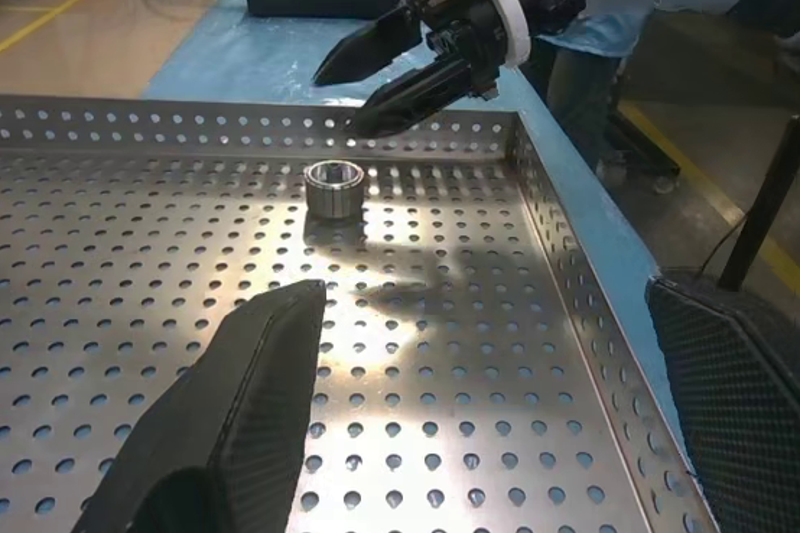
The roller is how far from the camera?
(A) 55.1 inches (B) 114.2 inches (C) 12.8 inches (D) 26.5 inches
Answer: (C) 12.8 inches
Check whether the width of the roller is under 3.1 inches.
(A) Yes (B) No
Answer: (A) Yes
